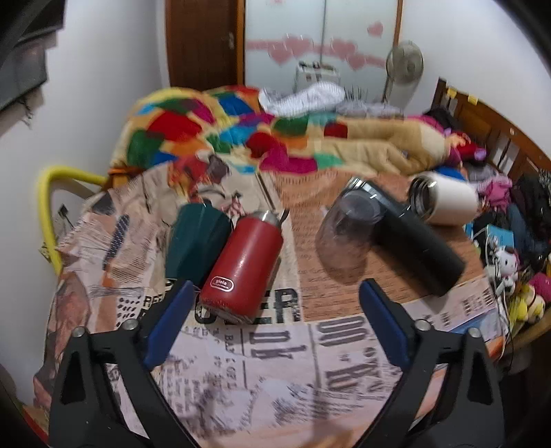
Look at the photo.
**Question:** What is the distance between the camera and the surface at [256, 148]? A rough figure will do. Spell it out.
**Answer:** six hundred nine millimetres

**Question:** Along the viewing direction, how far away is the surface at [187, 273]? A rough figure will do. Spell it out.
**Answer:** two hundred millimetres

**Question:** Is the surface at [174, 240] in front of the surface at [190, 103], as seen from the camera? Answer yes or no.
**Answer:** yes

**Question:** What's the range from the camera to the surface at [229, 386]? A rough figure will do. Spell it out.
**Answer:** one hundred sixty-five millimetres

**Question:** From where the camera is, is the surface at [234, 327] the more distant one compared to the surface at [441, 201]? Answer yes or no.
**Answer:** no

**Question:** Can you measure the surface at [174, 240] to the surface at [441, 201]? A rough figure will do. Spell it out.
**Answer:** three hundred seventy-one millimetres

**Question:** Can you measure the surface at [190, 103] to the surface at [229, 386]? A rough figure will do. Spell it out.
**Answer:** eight hundred nine millimetres

